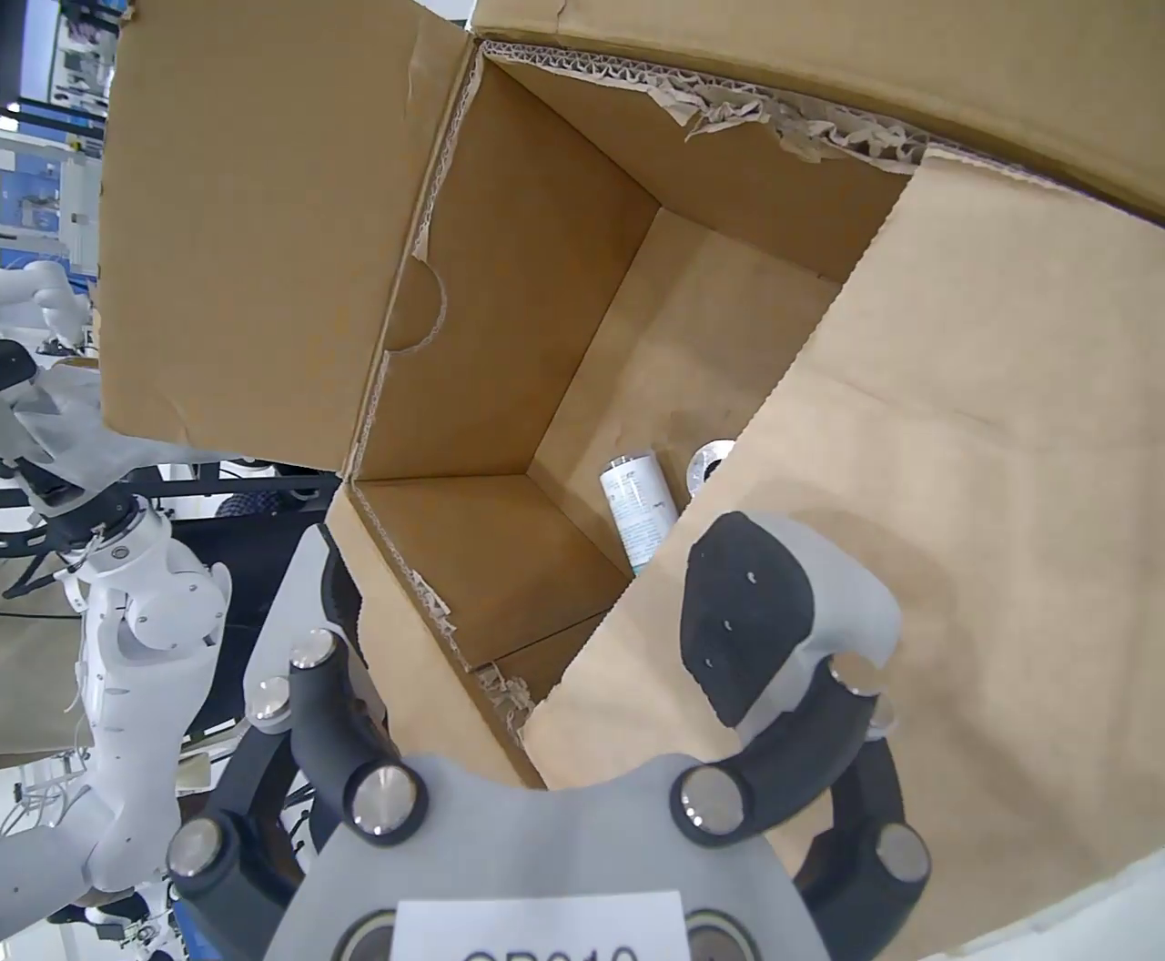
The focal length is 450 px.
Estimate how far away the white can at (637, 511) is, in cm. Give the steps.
Physical span ≈ 3.9 cm
Edge pixels: (613, 521), (672, 499)
Span in the image = √((672 − 613)² + (521 − 499)²) = 63 px
Depth = focal length × physical span ÷ span in the image = 450 × 3.9 ÷ 63 = 27.9 cm
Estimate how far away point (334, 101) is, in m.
0.170
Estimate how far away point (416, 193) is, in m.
0.201
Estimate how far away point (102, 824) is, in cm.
42.4
